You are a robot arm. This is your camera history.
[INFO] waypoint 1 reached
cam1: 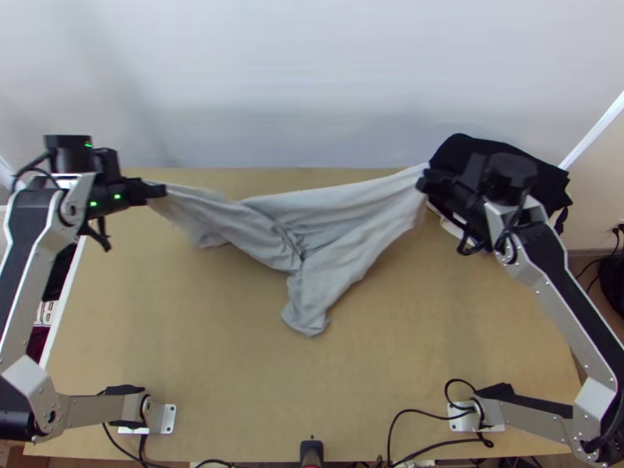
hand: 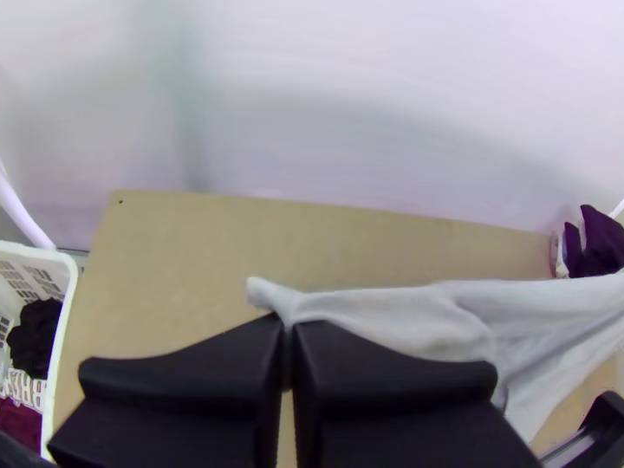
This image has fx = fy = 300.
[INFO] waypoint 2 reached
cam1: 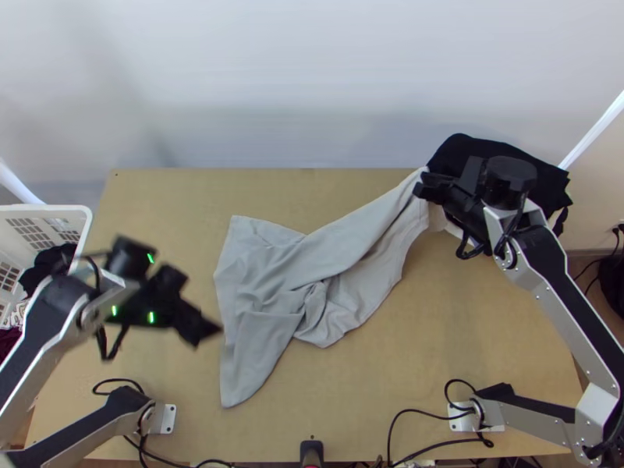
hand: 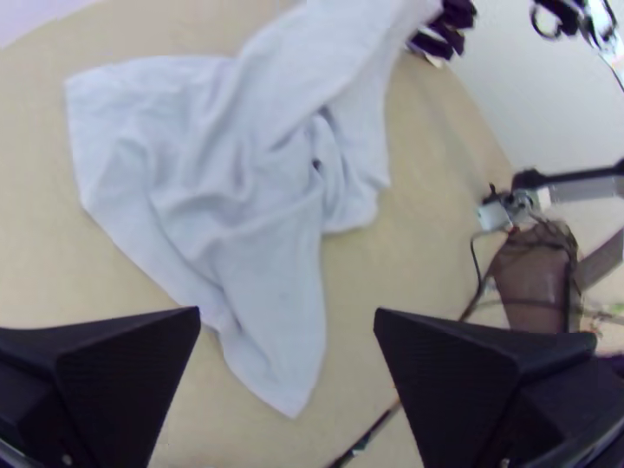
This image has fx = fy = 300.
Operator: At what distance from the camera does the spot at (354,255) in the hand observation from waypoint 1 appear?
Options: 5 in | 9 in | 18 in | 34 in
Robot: 18 in
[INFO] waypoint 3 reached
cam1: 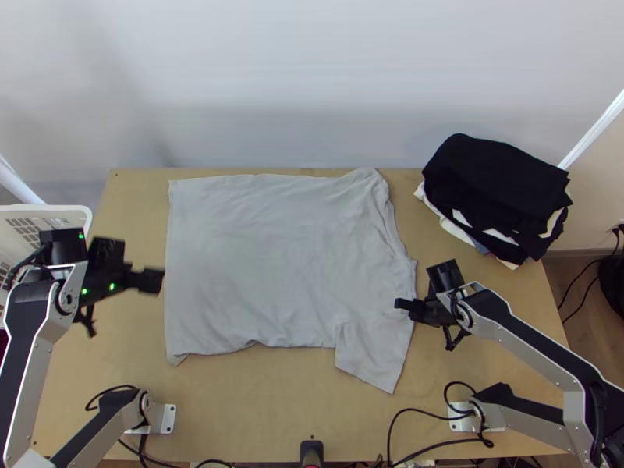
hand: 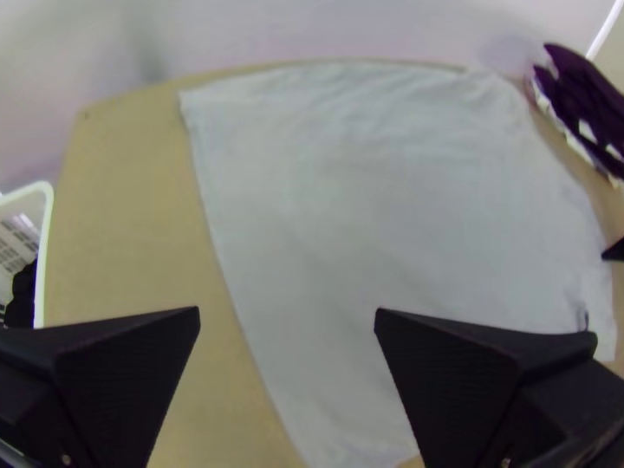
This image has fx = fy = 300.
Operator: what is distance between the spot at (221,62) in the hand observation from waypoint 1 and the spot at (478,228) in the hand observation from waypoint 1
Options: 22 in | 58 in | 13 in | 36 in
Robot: 22 in
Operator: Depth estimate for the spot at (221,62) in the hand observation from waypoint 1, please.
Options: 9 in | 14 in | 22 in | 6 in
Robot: 14 in
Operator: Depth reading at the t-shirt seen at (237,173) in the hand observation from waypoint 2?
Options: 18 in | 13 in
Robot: 13 in
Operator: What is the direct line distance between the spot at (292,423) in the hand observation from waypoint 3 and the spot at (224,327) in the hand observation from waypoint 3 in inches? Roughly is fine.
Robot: 4 in
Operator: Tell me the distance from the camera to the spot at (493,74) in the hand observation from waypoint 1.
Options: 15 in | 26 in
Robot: 15 in
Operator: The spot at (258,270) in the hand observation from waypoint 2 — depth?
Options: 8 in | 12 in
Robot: 12 in
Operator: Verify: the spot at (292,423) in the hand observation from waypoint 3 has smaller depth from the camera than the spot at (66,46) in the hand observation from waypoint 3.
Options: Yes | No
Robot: Yes
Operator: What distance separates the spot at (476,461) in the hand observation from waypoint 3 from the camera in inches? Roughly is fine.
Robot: 2 in
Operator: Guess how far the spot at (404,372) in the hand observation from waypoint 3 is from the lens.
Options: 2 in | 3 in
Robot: 3 in
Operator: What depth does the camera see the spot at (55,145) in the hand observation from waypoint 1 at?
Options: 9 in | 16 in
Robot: 16 in
